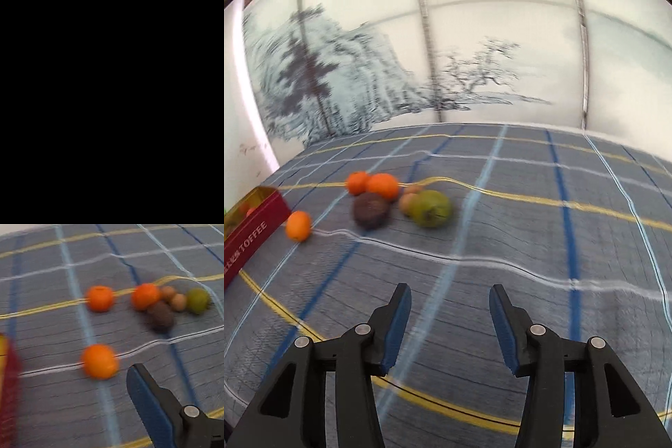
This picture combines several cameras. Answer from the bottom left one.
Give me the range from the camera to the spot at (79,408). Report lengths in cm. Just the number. 23
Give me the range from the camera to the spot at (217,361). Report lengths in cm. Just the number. 27
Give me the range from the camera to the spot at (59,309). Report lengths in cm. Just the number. 33
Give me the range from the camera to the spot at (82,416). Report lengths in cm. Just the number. 23
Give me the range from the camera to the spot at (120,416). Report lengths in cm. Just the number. 23
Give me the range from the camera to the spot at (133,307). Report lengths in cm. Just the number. 33
